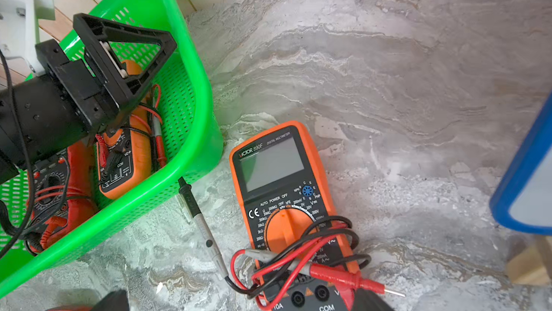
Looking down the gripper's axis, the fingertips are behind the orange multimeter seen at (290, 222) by 0.101 m.
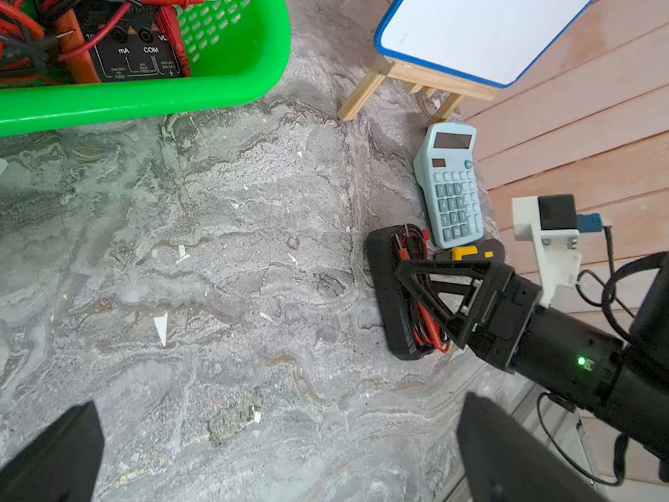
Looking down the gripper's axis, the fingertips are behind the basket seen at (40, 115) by 0.085 m.
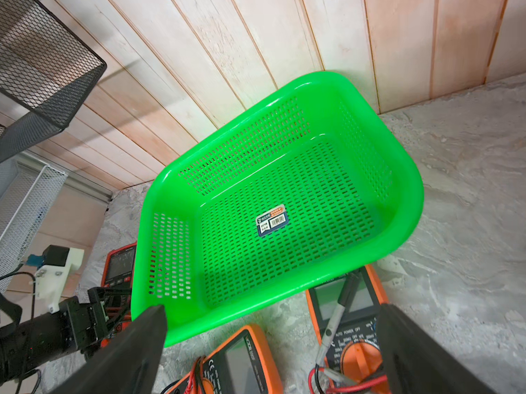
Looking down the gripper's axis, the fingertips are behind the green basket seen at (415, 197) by 0.123 m.
